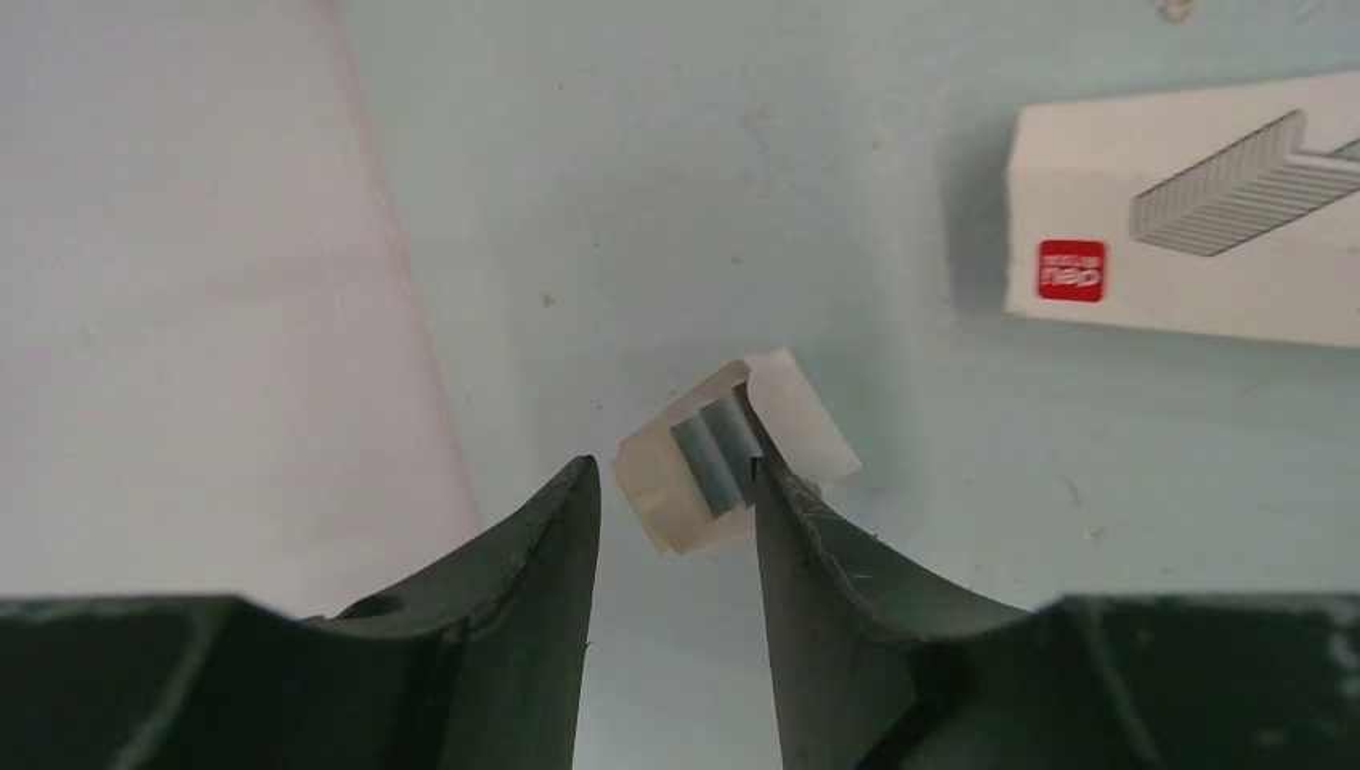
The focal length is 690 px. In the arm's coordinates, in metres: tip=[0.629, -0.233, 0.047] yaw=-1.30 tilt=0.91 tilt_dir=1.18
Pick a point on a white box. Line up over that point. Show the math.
White box: pixel (1182, 191)
Going straight down, the gripper lands at: (713, 452)
Offset right in the image ≈ 0.078 m
Offset up in the image ≈ 0.063 m
Image right, in the arm's axes = (cos(yaw), sin(yaw)) = (cos(-1.30), sin(-1.30)) = (0.267, -0.964)
Image up, in the arm's axes = (-sin(yaw), cos(yaw)) = (0.964, 0.267)
Move = offset right × image right + offset up × image up = 0.078 × (0.267, -0.964) + 0.063 × (0.964, 0.267) = (0.082, -0.058) m
Target = tip + move = (0.629, -0.233) + (0.082, -0.058) = (0.711, -0.291) m
Length of the move = √(0.082² + (-0.058)²) = 0.100 m
Lined up before moving (within 0.02 m)? 0.100 ≥ 0.02, so no
